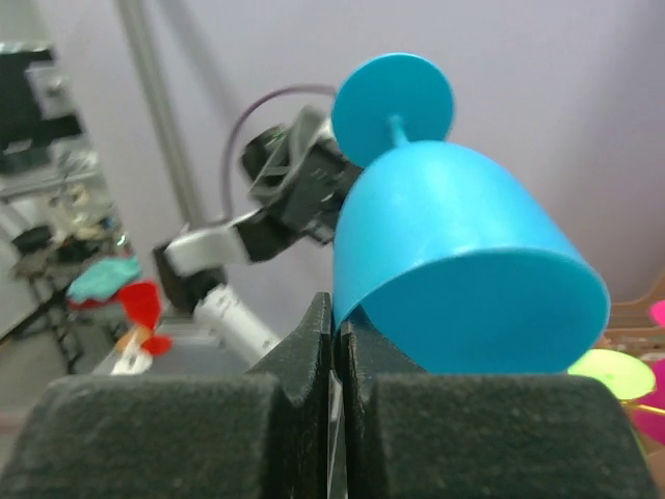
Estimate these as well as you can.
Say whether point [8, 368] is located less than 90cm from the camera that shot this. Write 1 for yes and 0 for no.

0

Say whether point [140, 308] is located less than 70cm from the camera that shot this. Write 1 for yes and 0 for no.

0

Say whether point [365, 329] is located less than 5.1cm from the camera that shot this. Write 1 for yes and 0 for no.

0

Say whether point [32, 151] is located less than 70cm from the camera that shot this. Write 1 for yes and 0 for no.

0

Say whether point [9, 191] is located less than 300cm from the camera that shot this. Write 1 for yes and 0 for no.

1

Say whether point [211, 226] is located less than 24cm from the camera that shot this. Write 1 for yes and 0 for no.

0

